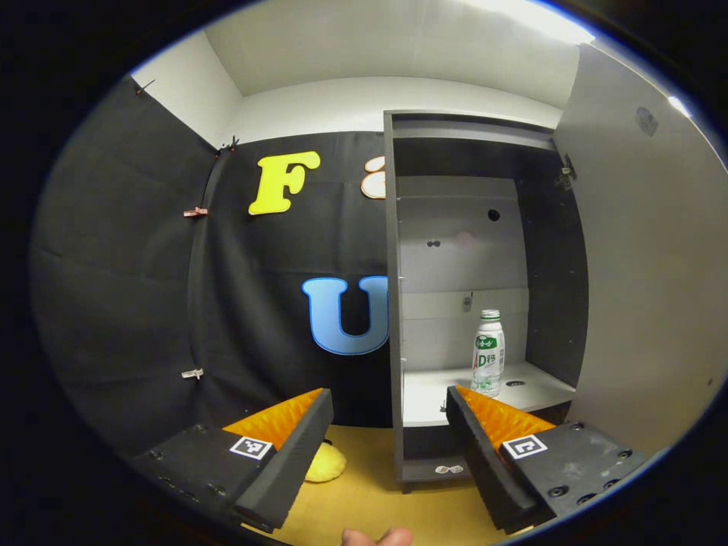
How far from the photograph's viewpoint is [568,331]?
1.140 ft

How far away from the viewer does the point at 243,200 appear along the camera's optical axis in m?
0.844

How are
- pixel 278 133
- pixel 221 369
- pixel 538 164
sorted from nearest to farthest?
pixel 538 164 → pixel 221 369 → pixel 278 133

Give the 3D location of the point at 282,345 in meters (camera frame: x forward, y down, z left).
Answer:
(0.788, 0.287, 0.292)

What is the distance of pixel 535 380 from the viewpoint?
0.384 meters

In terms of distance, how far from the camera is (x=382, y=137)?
867mm

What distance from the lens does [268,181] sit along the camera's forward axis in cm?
84.6

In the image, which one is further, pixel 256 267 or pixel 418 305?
pixel 256 267

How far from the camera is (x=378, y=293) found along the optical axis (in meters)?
0.780

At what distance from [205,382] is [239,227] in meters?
0.715

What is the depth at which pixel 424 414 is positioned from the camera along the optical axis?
339 mm

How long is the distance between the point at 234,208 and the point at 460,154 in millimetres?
828

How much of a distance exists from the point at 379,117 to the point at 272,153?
1.655 feet

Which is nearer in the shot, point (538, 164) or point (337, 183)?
point (538, 164)

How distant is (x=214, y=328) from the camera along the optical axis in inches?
30.76

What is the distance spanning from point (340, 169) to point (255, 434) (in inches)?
36.90

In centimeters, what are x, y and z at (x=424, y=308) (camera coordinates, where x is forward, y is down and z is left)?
(58.5, 10.1, -15.0)

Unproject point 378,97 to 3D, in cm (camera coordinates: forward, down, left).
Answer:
(89.9, -98.7, -3.9)

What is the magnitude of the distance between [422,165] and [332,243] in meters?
0.416

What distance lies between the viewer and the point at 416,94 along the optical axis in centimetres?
86.7

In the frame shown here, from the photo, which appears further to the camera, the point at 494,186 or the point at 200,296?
the point at 200,296

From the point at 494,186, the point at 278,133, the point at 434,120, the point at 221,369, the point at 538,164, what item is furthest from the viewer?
the point at 278,133

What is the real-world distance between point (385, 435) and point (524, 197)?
3.130 feet
